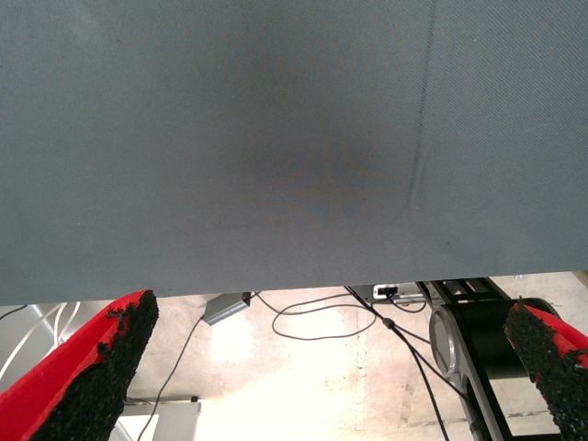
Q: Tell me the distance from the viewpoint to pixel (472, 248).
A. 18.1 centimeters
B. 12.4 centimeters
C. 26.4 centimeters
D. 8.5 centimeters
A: C
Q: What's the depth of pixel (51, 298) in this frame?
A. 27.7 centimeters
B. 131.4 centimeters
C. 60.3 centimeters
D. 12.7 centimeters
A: A
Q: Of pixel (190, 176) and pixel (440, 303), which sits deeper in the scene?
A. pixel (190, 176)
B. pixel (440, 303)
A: B
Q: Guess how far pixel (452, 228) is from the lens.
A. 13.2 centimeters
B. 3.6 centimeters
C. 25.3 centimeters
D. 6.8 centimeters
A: C
